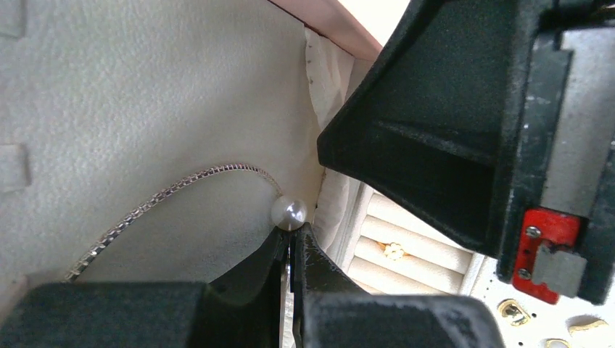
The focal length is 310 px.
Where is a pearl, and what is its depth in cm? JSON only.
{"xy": [289, 209], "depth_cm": 13.2}
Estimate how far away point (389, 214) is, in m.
0.175
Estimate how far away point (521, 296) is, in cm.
14.6
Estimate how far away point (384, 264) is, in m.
0.180
